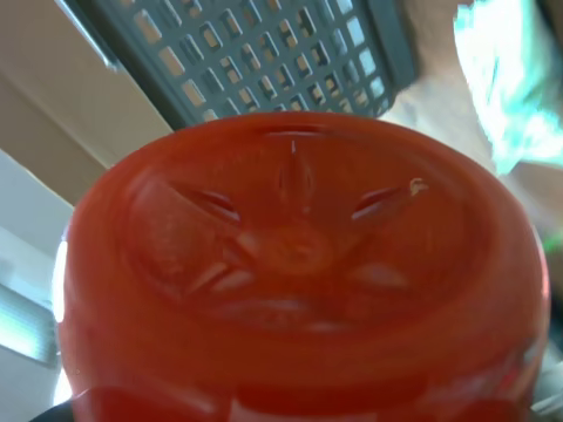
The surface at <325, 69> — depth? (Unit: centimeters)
Close to 41.3 centimeters.

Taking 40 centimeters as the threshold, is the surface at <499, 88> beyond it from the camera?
No

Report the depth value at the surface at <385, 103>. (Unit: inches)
18.0 inches, roughly.

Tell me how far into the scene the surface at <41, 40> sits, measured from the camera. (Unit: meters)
About 0.730 meters.

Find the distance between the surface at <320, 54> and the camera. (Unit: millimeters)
I'd estimate 403 millimeters.

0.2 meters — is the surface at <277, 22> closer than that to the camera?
No

